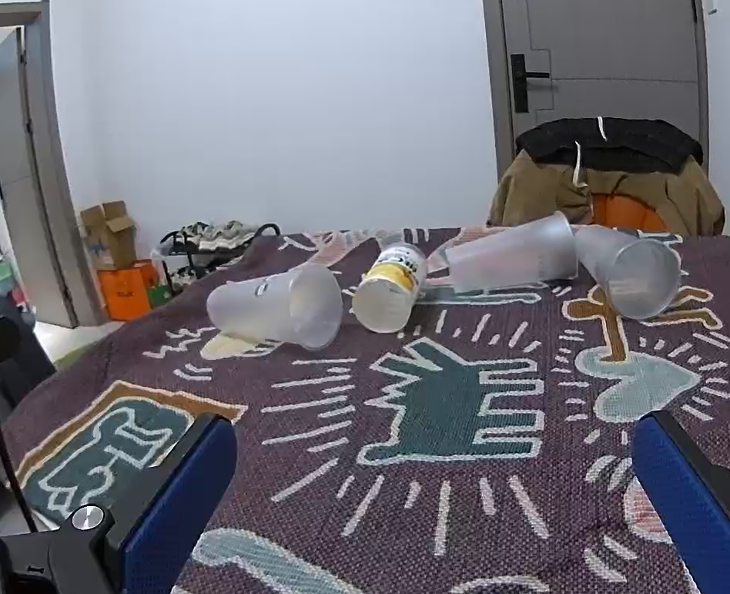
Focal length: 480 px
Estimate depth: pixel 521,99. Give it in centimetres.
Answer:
168 centimetres
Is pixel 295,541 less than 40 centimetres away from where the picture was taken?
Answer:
yes
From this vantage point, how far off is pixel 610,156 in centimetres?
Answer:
106 centimetres
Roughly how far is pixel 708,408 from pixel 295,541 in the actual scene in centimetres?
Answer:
31 centimetres
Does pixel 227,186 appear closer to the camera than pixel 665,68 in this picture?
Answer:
no
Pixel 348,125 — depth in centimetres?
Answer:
194 centimetres
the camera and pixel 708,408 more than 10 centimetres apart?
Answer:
yes
